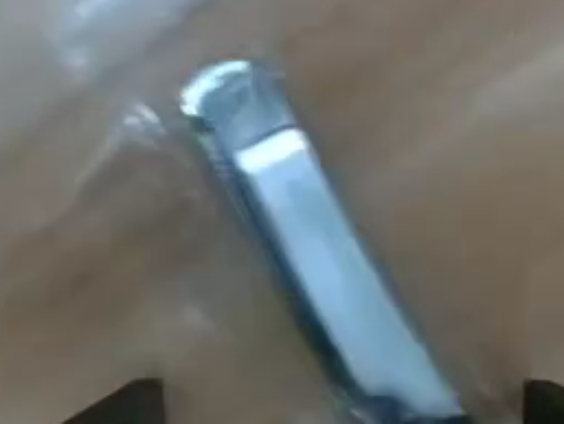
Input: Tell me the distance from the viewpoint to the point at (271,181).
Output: 10.2 centimetres.
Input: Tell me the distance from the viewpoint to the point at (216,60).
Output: 10.3 centimetres.
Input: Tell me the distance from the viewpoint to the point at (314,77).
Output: 10.4 centimetres.
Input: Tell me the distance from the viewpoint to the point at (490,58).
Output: 10.4 centimetres.
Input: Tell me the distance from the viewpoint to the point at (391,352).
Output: 10.4 centimetres.
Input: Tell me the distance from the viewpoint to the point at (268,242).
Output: 10.2 centimetres.
